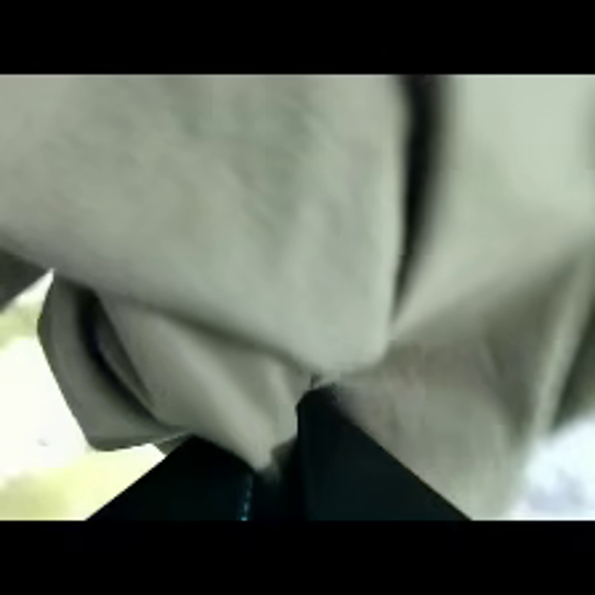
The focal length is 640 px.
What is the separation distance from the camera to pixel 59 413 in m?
0.210

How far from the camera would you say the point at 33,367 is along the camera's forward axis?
0.666 ft

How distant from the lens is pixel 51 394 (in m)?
0.207
